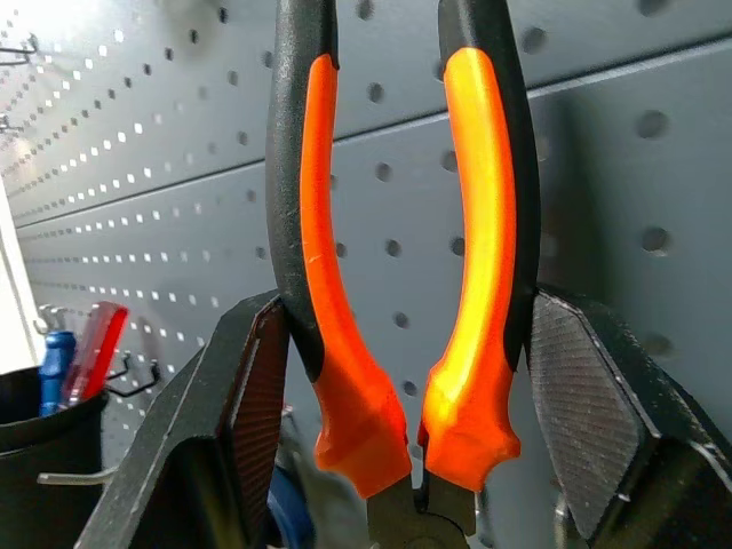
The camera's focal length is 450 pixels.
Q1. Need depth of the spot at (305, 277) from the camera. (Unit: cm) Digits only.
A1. 8.3

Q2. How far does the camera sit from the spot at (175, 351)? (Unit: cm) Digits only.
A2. 28.1

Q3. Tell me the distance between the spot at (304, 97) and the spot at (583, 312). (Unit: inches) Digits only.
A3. 2.4

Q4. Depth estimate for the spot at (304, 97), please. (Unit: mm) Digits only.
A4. 81

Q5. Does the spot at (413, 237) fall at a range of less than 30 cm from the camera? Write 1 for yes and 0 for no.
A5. 1

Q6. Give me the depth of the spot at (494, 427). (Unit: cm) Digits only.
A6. 8.3

